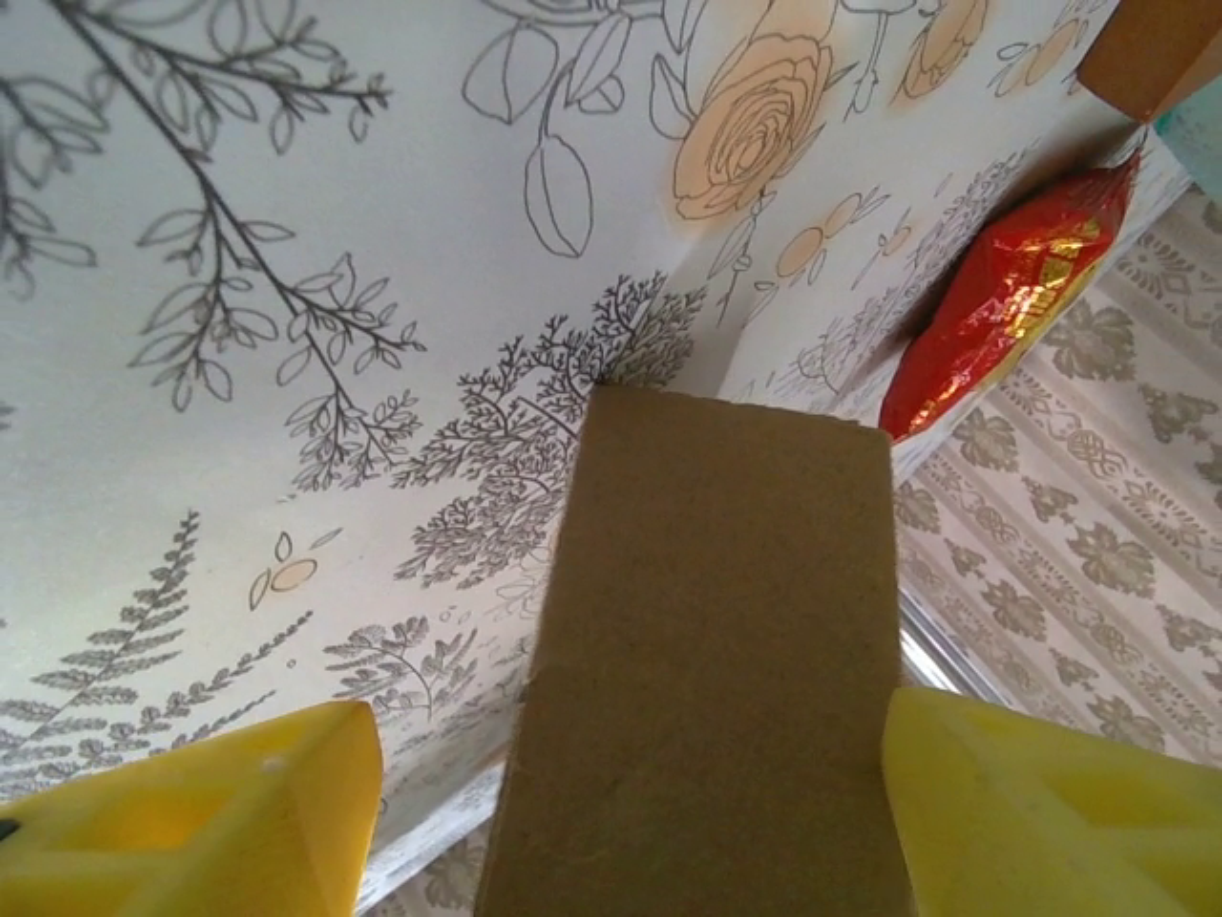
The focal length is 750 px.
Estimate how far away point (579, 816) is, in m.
0.093
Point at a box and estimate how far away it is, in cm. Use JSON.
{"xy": [694, 772], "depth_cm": 9.6}
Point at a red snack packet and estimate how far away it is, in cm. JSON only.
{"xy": [1033, 258], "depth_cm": 19.1}
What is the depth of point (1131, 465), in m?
0.530
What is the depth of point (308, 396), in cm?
8.2
